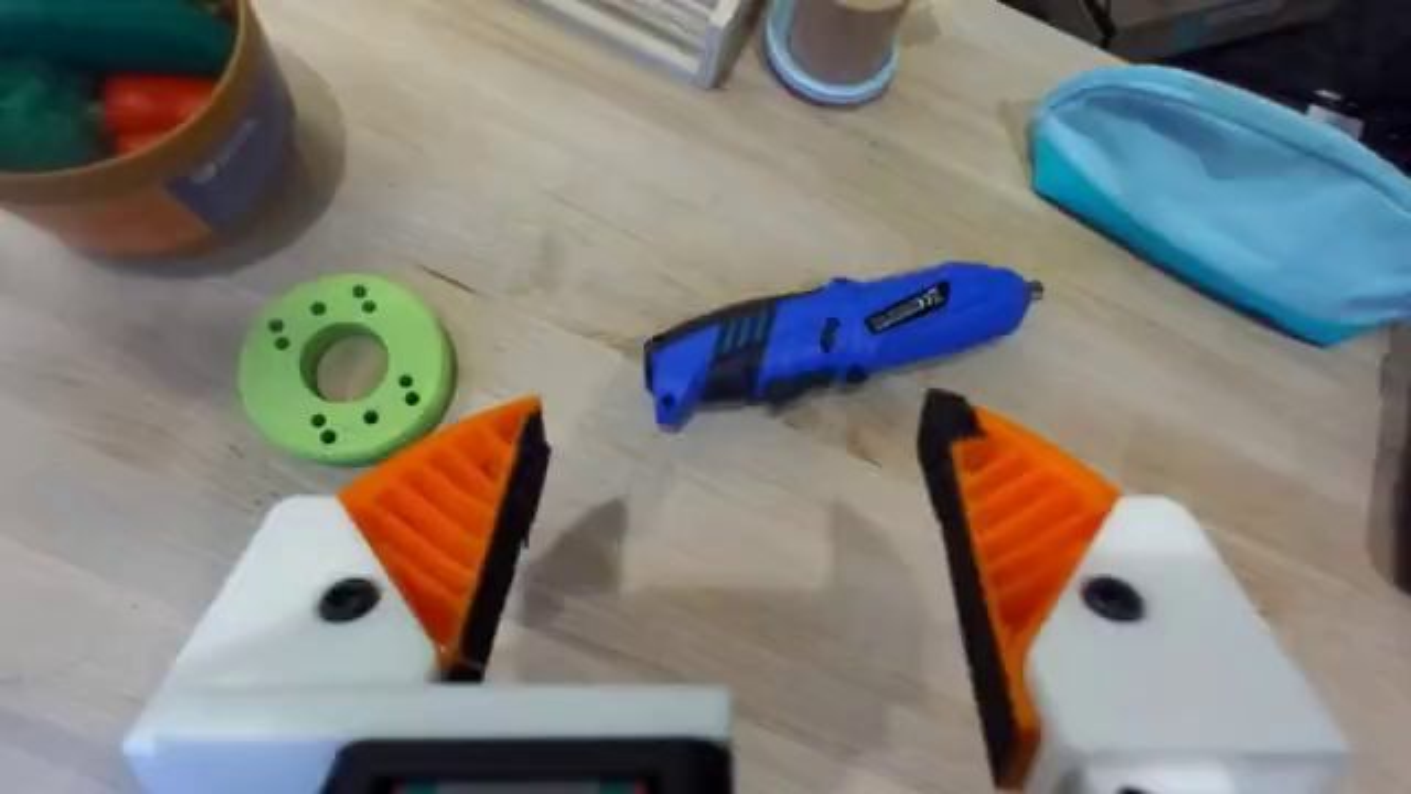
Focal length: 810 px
the blue screwdriver @ [838, 342] grasp width:
5.1 cm
range the light blue pouch @ [1235, 179] to the blue screwdriver @ [838, 342]:
23.7 cm
distance camera to the light blue pouch @ [1235, 179]:
42.3 cm
